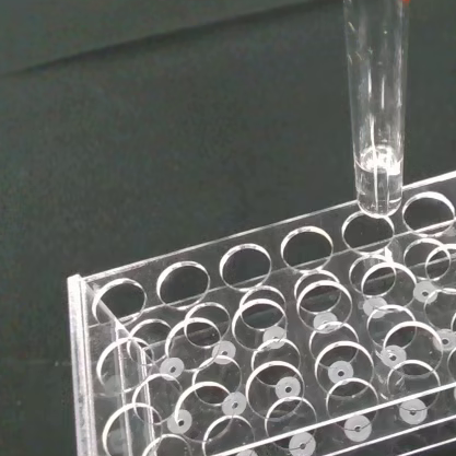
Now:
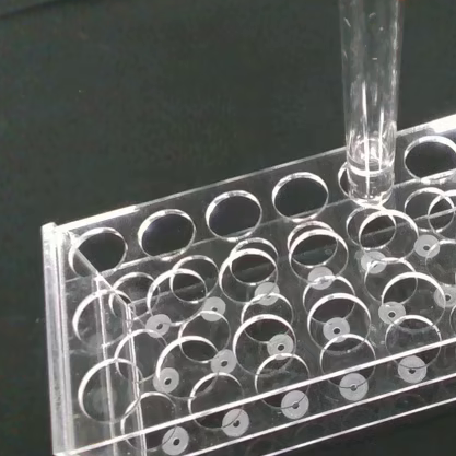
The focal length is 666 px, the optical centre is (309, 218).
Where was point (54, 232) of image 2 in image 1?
[78, 283]
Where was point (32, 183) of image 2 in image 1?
[51, 231]
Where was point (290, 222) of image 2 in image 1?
[297, 273]
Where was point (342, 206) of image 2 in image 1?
[346, 255]
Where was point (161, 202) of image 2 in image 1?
[177, 255]
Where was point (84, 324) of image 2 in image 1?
[104, 368]
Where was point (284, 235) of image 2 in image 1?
[292, 284]
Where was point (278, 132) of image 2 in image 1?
[284, 182]
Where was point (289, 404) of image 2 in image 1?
[297, 445]
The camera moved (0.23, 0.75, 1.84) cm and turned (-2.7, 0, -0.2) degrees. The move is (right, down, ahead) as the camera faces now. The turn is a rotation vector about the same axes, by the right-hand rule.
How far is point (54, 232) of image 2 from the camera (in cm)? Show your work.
In image 1: (78, 283)
Lens distortion: small
Without the rotation = (78, 283) rotated by (2.7, 0, 0.2) degrees = (79, 251)
Shift in x = 79 - 54 = 25 px
Pixels from centre = 79 - 309 = -230 px
Depth = (focal length * move right - pixels from centre * move ahead) / shift = (666 * 0.23 - (-230) * 1.84) / 25 = (153.18 - (-423.2)) / 25 = 576.38 / 25 = 23.1 cm
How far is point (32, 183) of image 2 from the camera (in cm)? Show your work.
In image 1: (51, 231)
Lens distortion: small
Without the rotation = (51, 231) rotated by (2.7, 0, 0.2) degrees = (51, 199)
Shift in x = 51 - 32 = 19 px
Pixels from centre = 51 - 309 = -258 px
Depth = (focal length * move right - pixels from centre * move ahead) / shift = (666 * 0.23 - (-258) * 1.84) / 19 = (153.18 - (-474.72)) / 19 = 627.9 / 19 = 33.0 cm
